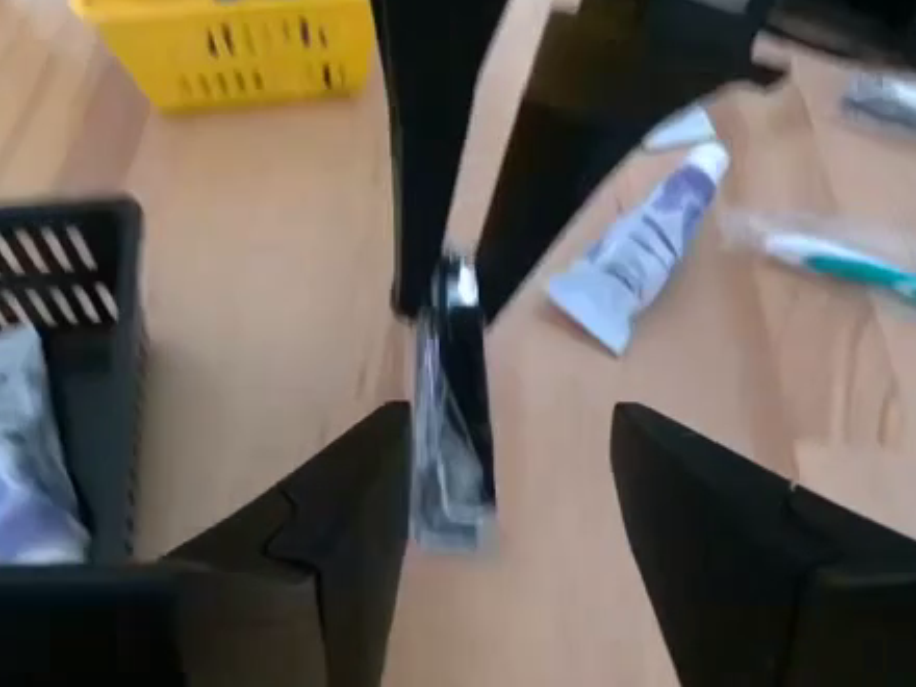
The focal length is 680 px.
Prompt: In this image, is the white-and-purple mini tube at (608, 286) less than 60 mm from the tips of the fingers?
Response: No.

Prompt: How far is the white cap at (710, 159) from my fingertips, in millimetres?
Response: 202 mm.

